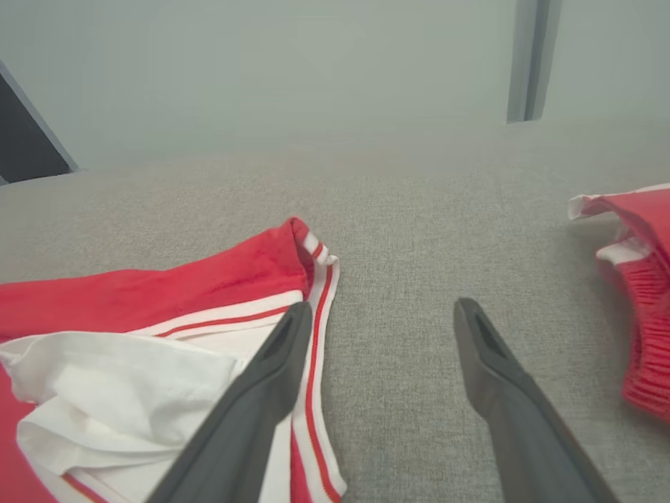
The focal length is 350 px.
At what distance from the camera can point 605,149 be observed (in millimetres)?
273

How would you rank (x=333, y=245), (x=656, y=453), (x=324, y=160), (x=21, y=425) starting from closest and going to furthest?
(x=656, y=453) → (x=21, y=425) → (x=333, y=245) → (x=324, y=160)

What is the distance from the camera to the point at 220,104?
0.733 m

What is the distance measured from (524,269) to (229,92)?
0.678m

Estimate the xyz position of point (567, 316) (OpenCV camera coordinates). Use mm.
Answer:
(121, 33, 169)

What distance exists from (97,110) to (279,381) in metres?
0.914

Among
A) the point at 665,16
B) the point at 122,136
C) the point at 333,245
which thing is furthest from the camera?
the point at 122,136

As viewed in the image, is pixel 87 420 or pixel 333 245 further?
pixel 333 245

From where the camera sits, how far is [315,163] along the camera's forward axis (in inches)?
13.99

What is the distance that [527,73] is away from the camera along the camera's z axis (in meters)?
0.583

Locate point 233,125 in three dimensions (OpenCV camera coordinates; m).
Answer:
(-0.201, -0.250, 0.756)

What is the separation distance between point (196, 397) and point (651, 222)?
8.01 inches

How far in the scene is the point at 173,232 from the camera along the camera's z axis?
0.315 metres

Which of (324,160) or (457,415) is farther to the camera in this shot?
(324,160)

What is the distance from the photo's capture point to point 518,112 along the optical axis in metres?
0.623

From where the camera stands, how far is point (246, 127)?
0.752 metres

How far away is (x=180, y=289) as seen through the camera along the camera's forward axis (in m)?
0.225

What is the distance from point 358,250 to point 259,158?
0.216 meters

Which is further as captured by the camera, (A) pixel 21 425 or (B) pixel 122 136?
(B) pixel 122 136

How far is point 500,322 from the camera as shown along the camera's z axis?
17.5 centimetres

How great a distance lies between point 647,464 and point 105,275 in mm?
329

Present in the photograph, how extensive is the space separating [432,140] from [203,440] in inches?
13.06

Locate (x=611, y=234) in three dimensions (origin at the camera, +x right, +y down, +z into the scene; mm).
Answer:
(173, -11, 201)
